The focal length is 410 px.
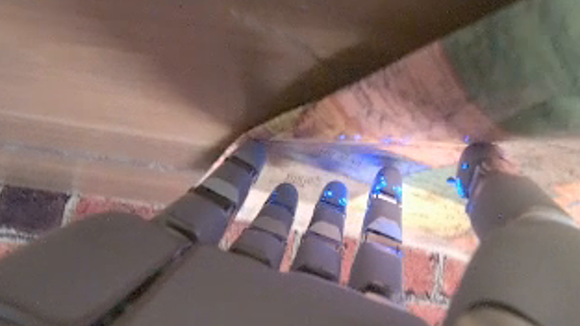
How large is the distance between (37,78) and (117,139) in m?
0.078

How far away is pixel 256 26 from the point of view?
11.6 centimetres

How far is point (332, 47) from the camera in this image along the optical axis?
0.118 m

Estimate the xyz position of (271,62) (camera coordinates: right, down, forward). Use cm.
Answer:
(-0.5, -2.9, 13.3)

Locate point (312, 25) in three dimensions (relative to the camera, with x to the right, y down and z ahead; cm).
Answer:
(0.7, -3.3, 11.0)

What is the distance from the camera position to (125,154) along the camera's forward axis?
0.978 feet

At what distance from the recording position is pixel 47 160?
362 mm

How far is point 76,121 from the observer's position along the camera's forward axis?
239 millimetres

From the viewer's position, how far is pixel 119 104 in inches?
7.86

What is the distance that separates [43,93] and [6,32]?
5.7 cm

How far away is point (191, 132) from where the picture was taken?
8.85 inches

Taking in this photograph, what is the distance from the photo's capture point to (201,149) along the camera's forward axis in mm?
252

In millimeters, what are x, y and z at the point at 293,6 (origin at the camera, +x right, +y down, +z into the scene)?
(2, -36, 104)

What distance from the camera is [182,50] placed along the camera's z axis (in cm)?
13.8
